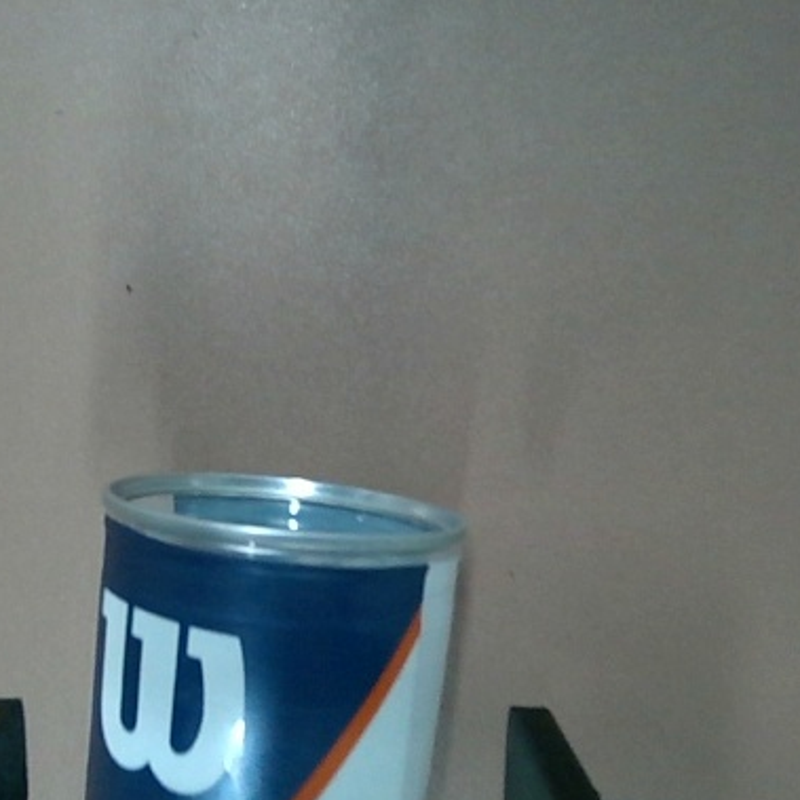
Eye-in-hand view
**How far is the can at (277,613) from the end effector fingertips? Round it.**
0.04 m.

